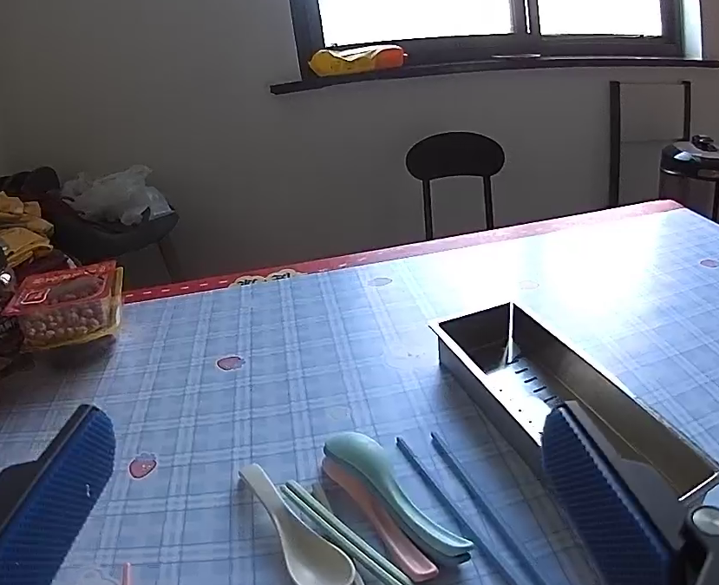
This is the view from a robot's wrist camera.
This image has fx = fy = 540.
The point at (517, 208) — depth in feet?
5.2 ft
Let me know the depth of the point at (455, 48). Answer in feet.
4.7 ft
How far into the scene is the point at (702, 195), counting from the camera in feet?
4.2 ft
